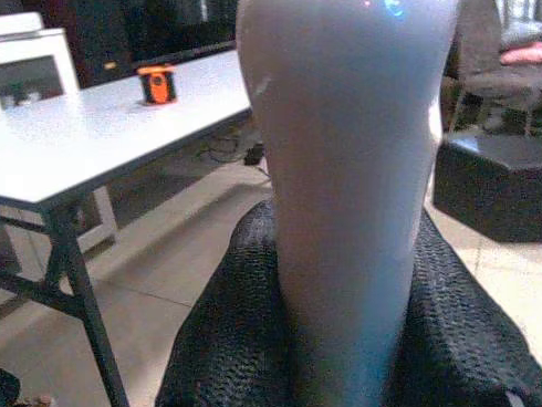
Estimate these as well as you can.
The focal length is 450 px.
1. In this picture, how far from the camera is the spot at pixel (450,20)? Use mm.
62 millimetres
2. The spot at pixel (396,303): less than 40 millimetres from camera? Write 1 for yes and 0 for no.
0
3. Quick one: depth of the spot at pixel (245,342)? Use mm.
62 millimetres
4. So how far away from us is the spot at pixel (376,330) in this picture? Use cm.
6.2 centimetres
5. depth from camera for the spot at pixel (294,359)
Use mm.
67 millimetres
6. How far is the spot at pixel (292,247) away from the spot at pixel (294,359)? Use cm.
1.9 centimetres
